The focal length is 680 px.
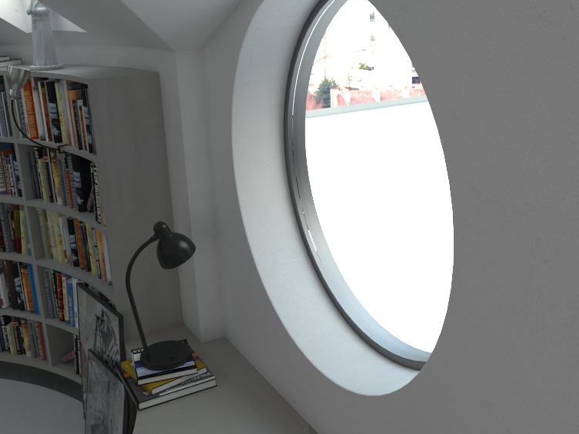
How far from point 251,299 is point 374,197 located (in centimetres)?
1756

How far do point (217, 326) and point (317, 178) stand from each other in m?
16.6

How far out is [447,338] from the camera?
189 cm

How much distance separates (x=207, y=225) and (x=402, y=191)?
698 inches

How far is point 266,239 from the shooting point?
3099 millimetres

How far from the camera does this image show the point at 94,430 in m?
3.83

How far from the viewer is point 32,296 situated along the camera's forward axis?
14.3 feet

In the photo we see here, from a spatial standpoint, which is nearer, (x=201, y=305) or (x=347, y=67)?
(x=201, y=305)

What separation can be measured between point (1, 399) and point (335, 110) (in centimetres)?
1657

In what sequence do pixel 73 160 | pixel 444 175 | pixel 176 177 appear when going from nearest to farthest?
pixel 176 177 → pixel 73 160 → pixel 444 175

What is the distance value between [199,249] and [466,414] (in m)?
1.81

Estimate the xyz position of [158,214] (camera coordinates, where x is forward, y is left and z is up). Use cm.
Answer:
(354, 68, 1)

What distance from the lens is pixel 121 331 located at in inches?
139

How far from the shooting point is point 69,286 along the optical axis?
408 cm

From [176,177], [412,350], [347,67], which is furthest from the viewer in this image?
[347,67]

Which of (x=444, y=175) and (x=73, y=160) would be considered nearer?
(x=73, y=160)

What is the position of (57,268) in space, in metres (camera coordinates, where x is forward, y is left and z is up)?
(4.08, 1.38, -0.30)

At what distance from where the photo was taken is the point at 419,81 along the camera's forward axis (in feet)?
96.5

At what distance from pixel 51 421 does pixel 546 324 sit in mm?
3422

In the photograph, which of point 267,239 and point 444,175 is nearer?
point 267,239

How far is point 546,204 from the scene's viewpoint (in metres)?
1.48

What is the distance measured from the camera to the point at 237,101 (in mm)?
2941

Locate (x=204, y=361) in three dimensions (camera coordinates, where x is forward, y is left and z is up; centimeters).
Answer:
(336, 42, -70)
